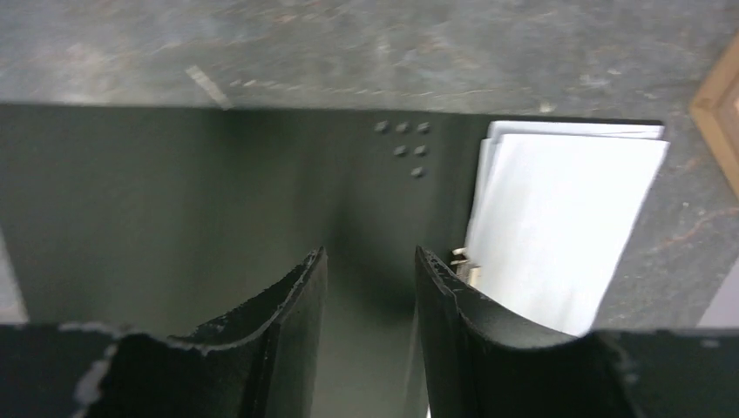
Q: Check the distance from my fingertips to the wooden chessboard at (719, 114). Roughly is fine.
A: ~401 mm.
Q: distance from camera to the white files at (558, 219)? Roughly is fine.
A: ~340 mm.
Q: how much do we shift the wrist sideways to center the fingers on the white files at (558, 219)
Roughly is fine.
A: Right 167 mm.
